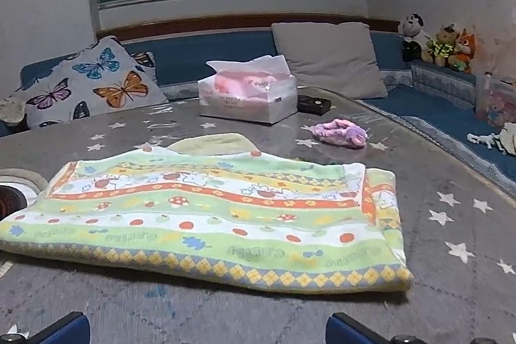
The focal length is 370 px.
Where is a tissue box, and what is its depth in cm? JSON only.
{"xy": [247, 97], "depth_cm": 47.0}
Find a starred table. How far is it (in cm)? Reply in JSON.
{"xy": [468, 310], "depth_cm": 17.9}
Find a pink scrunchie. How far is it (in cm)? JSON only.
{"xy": [340, 131], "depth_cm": 39.0}
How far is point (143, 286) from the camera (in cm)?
23.0
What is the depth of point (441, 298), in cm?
19.2
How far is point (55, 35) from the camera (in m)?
1.710
